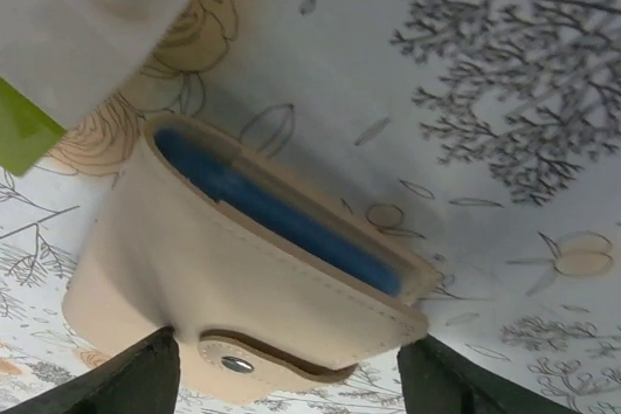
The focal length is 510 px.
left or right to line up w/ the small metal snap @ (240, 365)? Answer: left
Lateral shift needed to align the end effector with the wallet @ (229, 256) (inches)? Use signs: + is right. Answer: -0.5
